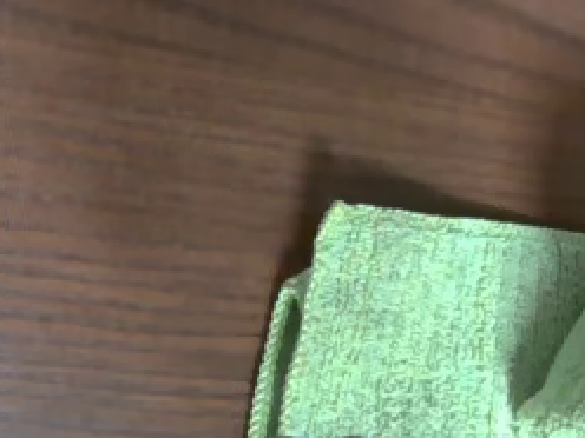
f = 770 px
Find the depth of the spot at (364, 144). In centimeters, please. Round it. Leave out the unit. 23
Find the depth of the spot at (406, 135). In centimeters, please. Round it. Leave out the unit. 24
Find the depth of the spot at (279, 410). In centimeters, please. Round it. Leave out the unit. 22
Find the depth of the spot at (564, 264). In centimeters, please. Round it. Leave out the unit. 24
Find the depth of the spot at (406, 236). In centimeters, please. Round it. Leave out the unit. 22
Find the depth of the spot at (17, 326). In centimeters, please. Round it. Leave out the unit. 20
